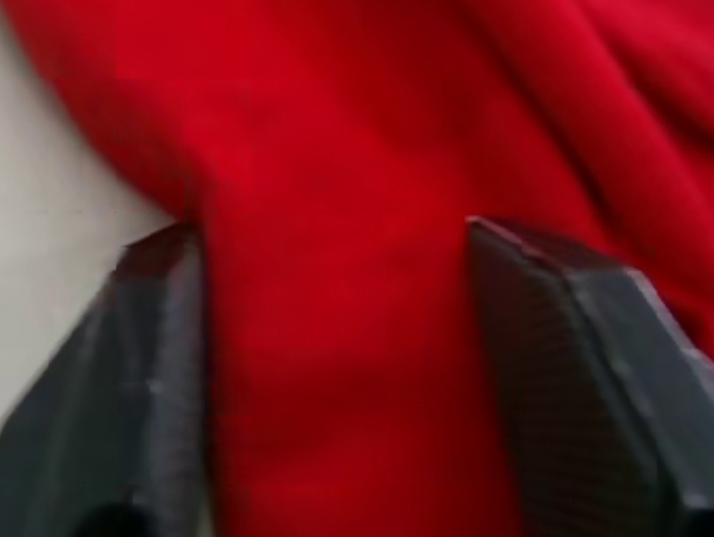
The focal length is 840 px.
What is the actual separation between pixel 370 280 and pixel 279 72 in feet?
0.10

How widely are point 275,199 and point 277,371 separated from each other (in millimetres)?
20

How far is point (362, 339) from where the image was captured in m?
0.09

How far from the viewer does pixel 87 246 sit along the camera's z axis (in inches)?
4.16

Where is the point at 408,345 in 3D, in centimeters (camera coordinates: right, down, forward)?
(0.5, 0.8, 9.4)

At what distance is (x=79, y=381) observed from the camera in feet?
0.22

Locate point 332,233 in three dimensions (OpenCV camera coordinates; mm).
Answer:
(-3, -4, 96)

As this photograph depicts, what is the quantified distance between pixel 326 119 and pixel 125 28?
2.8 centimetres

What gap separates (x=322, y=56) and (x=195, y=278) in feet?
0.14

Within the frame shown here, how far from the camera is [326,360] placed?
0.09m

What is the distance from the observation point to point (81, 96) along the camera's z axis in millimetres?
98

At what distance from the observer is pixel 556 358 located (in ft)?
0.25

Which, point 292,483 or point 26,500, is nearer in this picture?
point 26,500

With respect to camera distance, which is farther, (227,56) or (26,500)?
(227,56)

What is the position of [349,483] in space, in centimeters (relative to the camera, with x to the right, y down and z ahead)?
(-0.1, 2.1, 8.6)

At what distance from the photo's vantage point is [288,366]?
87 mm

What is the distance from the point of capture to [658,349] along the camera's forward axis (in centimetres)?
7.0

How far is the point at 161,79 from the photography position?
9.7 cm

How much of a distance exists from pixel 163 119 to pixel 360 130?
0.03m

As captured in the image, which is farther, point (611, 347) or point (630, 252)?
point (630, 252)

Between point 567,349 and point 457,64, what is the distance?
5.1 centimetres
